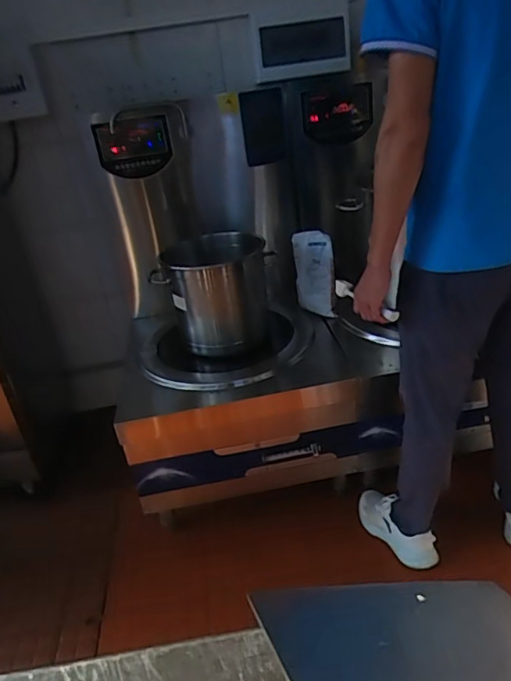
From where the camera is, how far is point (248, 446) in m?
1.39

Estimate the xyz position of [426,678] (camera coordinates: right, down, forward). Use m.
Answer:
(0.087, 0.172, 0.260)

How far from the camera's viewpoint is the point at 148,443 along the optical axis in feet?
4.41

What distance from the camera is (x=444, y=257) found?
3.315 feet

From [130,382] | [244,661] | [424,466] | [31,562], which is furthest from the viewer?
[130,382]

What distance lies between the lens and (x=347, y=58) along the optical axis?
1.74 metres

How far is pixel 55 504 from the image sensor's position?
5.708 ft

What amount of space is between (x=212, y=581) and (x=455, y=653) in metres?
1.25

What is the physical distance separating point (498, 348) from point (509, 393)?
0.408 ft

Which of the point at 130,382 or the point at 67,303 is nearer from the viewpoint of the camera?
the point at 67,303

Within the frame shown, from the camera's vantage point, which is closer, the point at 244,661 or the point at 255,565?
the point at 244,661

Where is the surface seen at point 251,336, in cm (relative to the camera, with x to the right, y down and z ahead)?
(-1.0, -1.0, 146.1)

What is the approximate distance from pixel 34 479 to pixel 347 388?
1141mm

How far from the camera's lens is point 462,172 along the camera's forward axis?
949 mm

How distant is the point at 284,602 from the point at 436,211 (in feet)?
2.78

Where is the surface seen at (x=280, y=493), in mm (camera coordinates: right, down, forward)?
(72, 444, 1487)

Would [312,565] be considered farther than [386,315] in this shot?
Yes

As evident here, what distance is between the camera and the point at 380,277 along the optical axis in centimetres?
100.2

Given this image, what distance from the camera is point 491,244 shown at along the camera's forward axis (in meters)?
1.01

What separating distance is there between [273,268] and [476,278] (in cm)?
67.2

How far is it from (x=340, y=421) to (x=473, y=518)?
0.47 m

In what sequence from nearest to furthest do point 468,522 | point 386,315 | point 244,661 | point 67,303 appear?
point 244,661 → point 386,315 → point 468,522 → point 67,303

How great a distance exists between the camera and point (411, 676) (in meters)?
0.26
